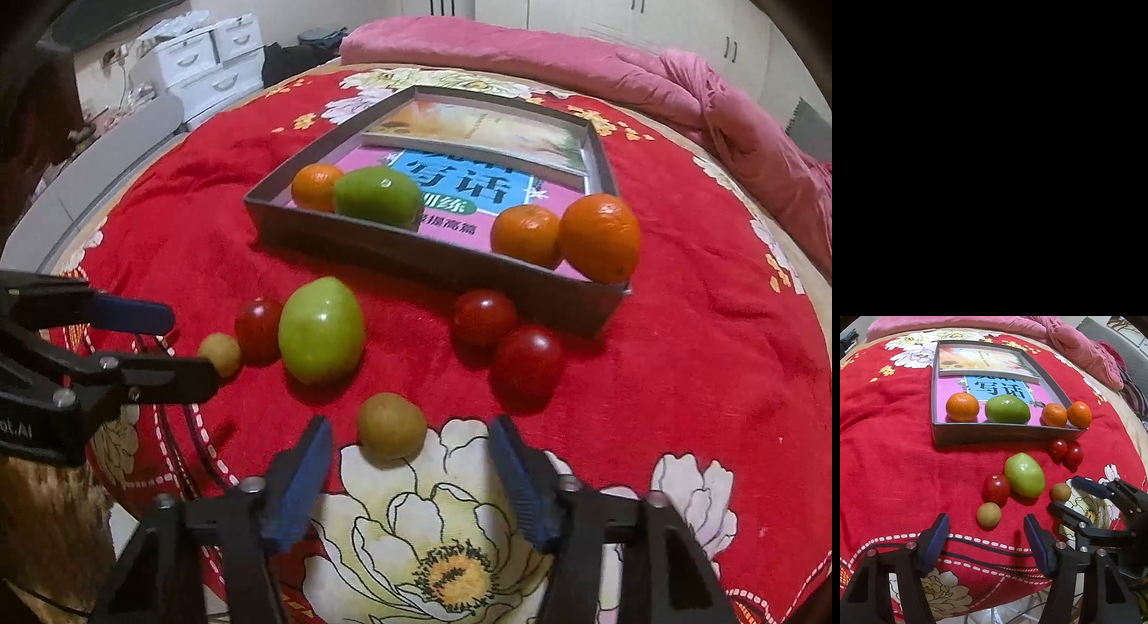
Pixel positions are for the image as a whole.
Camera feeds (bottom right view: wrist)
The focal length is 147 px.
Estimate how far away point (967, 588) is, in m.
0.12
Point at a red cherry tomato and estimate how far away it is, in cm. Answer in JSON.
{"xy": [996, 489], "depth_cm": 13.9}
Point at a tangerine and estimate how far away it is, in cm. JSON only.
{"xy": [962, 406], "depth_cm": 14.4}
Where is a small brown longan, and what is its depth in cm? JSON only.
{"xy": [989, 514], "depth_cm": 13.2}
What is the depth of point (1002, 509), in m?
0.15
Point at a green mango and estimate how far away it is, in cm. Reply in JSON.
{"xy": [1024, 475], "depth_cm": 14.1}
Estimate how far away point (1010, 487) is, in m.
0.15
